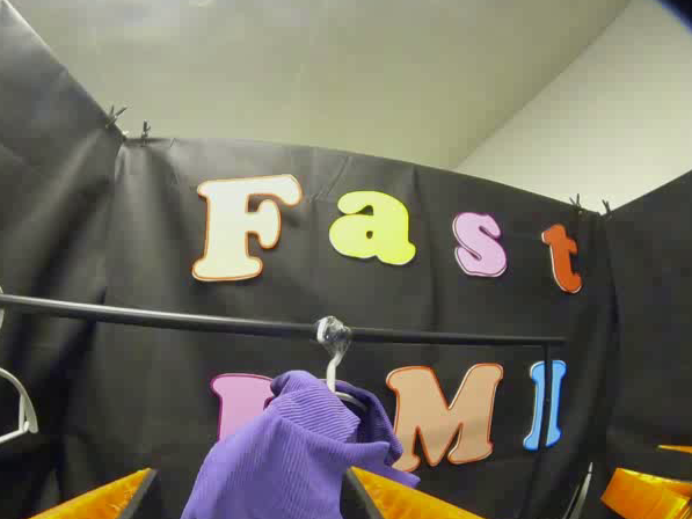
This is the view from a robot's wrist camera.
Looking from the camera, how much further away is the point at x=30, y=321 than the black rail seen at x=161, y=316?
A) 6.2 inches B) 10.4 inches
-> A
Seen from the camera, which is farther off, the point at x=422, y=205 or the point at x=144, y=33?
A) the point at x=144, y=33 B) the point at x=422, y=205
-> A
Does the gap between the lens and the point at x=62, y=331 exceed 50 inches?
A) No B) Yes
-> A
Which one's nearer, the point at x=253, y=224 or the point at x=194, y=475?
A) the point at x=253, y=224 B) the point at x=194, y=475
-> B
